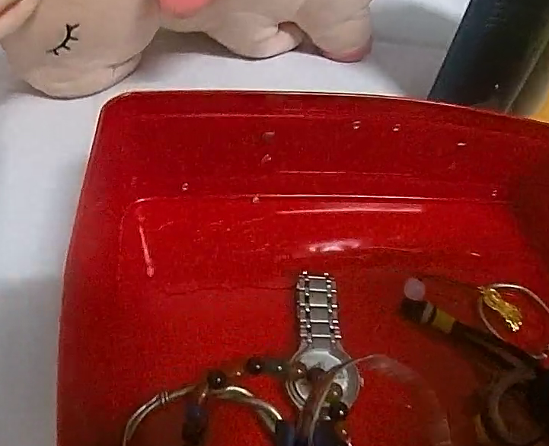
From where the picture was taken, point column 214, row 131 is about 0.210m away.
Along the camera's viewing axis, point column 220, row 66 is 0.330m out.
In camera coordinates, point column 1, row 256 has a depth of 0.205m.
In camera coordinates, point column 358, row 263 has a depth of 0.227m.
